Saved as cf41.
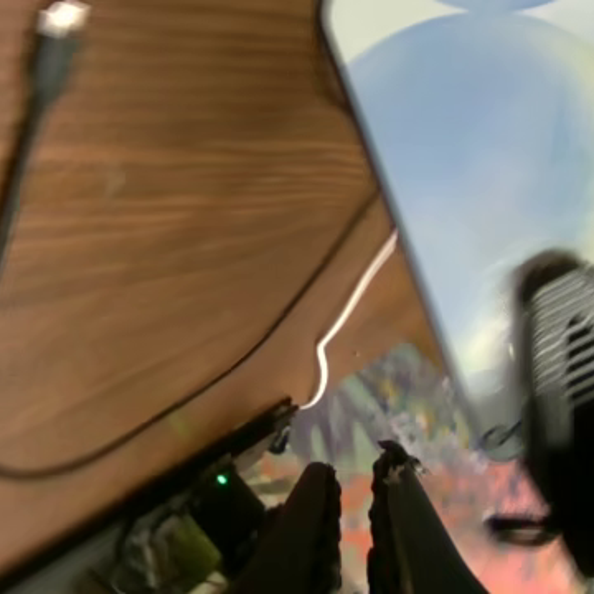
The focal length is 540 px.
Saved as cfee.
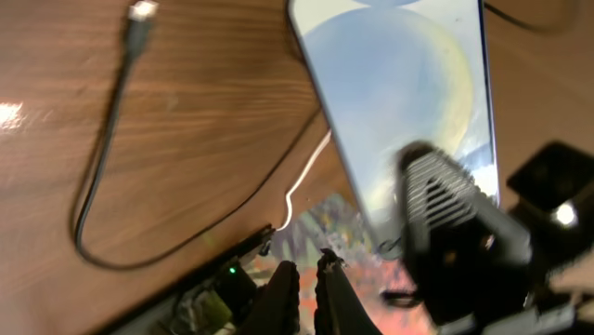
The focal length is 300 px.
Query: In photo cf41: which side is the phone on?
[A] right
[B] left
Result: A
